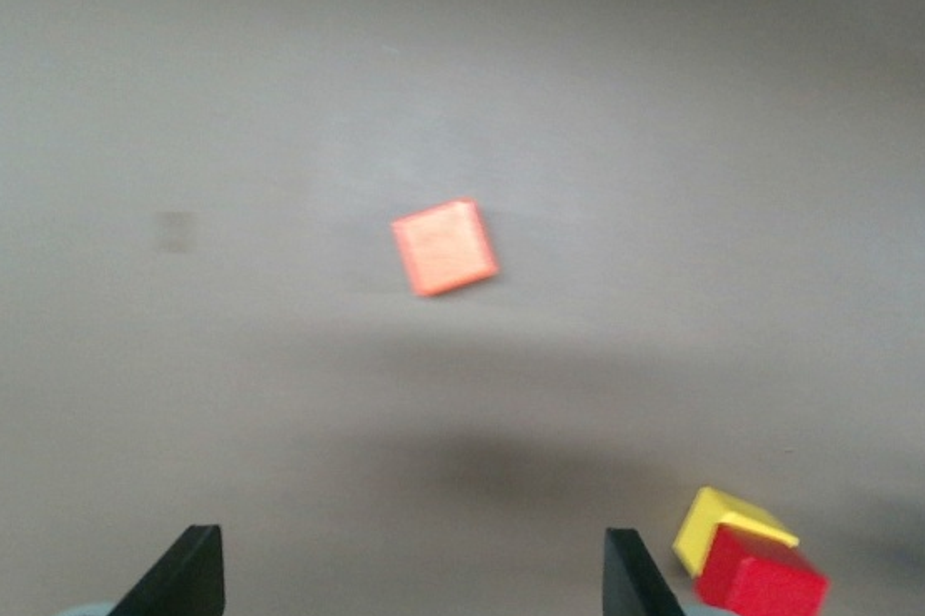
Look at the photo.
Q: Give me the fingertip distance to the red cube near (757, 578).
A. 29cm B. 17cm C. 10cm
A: A. 29cm
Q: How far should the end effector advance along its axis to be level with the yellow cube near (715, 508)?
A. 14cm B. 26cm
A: B. 26cm
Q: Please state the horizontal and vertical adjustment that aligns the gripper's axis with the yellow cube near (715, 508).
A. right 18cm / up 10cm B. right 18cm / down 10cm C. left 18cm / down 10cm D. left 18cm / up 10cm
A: B. right 18cm / down 10cm
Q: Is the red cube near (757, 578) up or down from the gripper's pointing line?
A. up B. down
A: B. down
